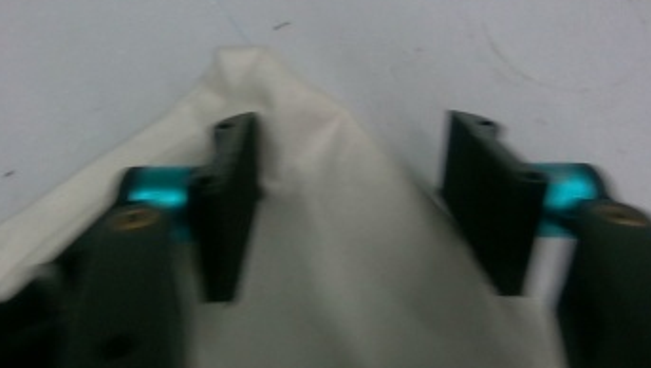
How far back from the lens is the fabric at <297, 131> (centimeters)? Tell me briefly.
The z-distance from the camera to the fabric at <297, 131> is 10.3 centimeters.
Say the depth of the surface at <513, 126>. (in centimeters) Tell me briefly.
The surface at <513, 126> is at a depth of 11.5 centimeters.
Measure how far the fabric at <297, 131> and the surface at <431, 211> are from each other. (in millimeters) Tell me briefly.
A string stretched from the fabric at <297, 131> to the surface at <431, 211> would measure 38 millimeters.
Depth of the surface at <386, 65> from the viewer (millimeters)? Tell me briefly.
The distance between the lens and the surface at <386, 65> is 122 millimeters.
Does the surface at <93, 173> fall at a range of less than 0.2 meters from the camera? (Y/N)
Y.
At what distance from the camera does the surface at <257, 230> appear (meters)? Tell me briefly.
From the lens, the surface at <257, 230> is about 0.096 meters away.
